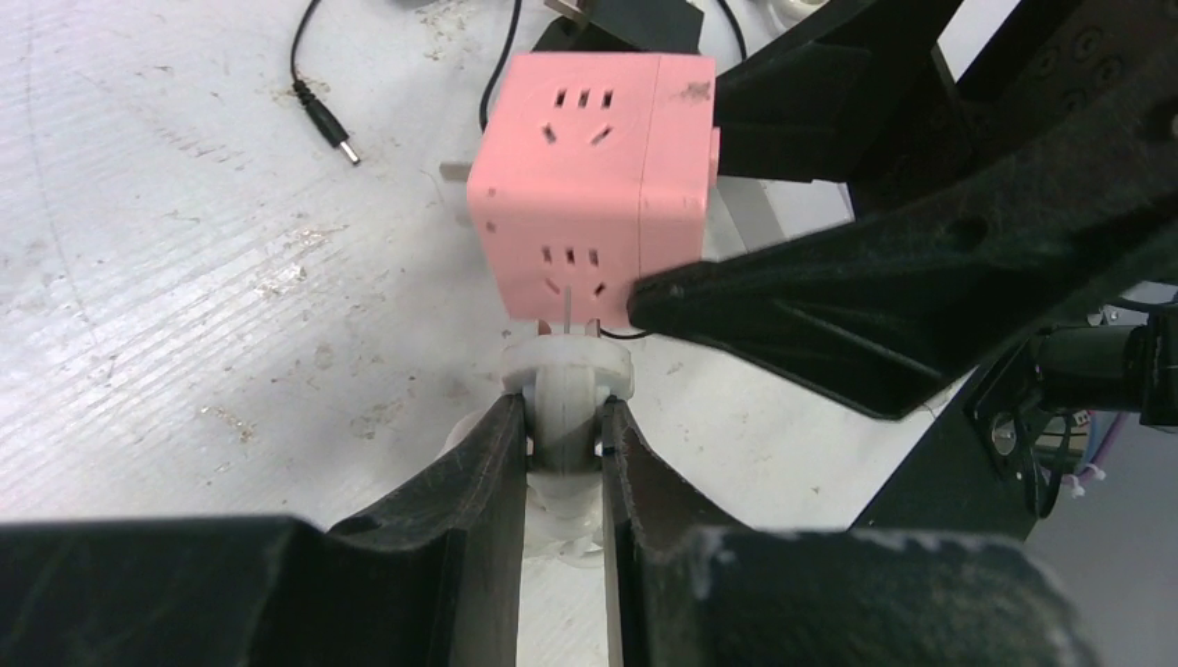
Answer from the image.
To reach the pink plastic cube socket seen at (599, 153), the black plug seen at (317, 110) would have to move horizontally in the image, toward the right.
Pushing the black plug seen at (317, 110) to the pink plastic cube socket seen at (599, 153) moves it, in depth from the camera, closer
